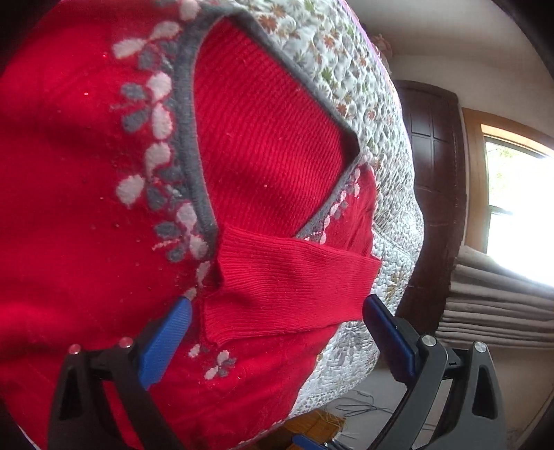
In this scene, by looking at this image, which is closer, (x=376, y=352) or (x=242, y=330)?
(x=242, y=330)

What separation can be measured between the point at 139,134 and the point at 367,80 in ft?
0.680

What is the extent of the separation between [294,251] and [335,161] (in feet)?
0.279

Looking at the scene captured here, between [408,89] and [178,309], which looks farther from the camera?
[408,89]

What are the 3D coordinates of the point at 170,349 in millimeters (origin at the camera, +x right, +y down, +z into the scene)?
(-52, 56, 84)

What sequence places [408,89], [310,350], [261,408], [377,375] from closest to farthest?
[261,408] → [310,350] → [408,89] → [377,375]

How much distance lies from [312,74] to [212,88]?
7.9 cm

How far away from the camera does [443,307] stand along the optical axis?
868 millimetres

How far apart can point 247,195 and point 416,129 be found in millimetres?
1377

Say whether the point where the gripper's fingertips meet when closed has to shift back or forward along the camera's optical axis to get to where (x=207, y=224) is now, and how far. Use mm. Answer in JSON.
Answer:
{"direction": "back", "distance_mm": 24}

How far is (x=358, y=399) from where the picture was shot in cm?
113.5

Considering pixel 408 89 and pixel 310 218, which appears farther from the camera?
pixel 408 89

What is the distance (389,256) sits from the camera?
0.487m

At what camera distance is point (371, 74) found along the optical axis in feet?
0.517

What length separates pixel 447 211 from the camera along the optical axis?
2.977 feet

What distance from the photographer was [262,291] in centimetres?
14.8

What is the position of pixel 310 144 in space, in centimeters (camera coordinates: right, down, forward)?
(2.4, -6.6, 14.3)

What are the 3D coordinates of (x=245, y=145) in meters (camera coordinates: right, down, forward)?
(-0.017, -0.048, 0.106)

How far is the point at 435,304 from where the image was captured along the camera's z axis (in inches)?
35.21

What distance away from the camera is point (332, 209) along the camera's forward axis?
0.633 feet

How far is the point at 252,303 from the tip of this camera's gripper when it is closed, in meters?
0.027

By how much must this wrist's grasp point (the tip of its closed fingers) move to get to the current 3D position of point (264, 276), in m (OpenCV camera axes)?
(-0.009, -0.006, 0.015)

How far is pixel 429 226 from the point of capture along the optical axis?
0.953m

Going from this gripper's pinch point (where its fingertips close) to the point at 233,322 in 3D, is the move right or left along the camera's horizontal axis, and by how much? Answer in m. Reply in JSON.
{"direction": "left", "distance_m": 0.030}

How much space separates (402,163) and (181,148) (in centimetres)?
33.7

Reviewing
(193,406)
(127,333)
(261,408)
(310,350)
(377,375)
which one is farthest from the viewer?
(377,375)

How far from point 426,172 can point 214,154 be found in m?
1.283
